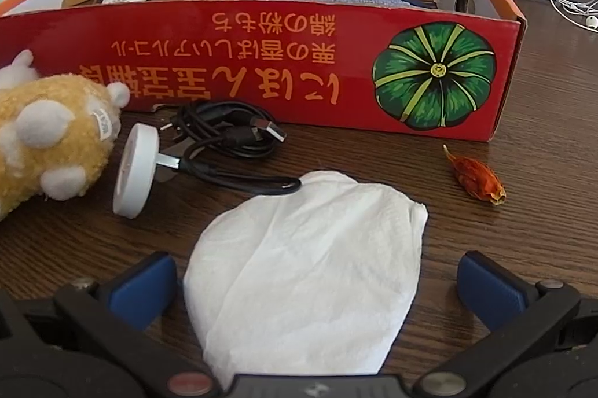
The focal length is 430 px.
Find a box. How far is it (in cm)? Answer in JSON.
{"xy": [432, 71], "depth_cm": 19.6}
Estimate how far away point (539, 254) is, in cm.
16.1
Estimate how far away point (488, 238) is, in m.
0.169
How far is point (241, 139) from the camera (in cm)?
19.3
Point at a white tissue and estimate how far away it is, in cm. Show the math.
Position in the image: (303, 283)
Opposite edges: (183, 288), (419, 265)
Size in pixels = sqrt((419 - 183)^2 + (288 - 265)^2) = 237 px
Real size: about 7.5 cm
Depth = focal length * real size / size in pixels = 430 * 7.5 / 237 = 13.6 cm
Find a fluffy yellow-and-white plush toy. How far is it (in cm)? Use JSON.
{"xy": [23, 136], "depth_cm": 15.3}
